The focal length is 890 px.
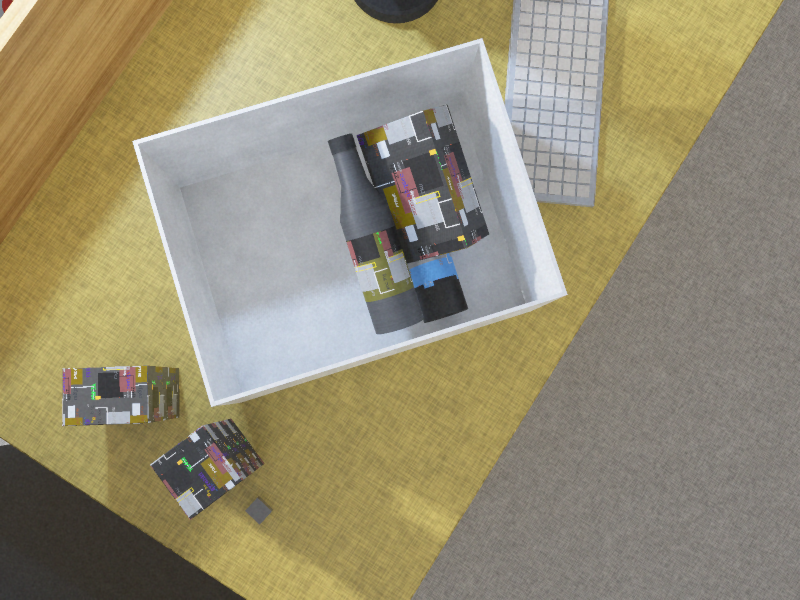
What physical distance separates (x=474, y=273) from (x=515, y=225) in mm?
113

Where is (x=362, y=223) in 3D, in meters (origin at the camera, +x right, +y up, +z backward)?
(-0.043, 0.087, -1.014)

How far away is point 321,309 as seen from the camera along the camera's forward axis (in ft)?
3.855

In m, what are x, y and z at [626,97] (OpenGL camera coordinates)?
(0.309, 0.277, -1.219)

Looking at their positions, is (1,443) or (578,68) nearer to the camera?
(578,68)

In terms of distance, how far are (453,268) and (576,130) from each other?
257 mm

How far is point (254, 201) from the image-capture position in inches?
46.67

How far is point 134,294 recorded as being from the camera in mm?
1172

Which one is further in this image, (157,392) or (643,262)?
(643,262)

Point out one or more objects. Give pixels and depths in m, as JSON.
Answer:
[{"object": "bottle", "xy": [374, 244], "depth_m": 1.017}]

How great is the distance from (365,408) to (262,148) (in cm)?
35.9

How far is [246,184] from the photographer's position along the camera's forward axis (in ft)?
3.895

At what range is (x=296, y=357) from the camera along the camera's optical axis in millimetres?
1168

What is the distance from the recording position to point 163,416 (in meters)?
1.068

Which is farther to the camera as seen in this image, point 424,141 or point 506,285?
point 506,285

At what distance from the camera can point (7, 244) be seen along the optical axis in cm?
117.2

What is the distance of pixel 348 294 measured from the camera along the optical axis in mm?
1178

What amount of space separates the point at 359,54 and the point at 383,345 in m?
0.396
